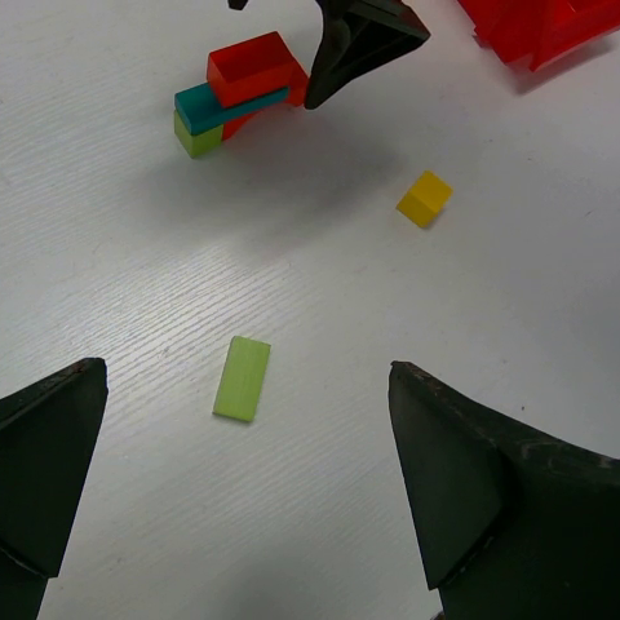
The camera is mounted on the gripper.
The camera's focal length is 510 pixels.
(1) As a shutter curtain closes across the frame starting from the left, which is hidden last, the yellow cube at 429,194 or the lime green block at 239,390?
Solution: the yellow cube
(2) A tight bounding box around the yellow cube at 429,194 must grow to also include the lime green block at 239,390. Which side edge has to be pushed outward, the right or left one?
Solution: left
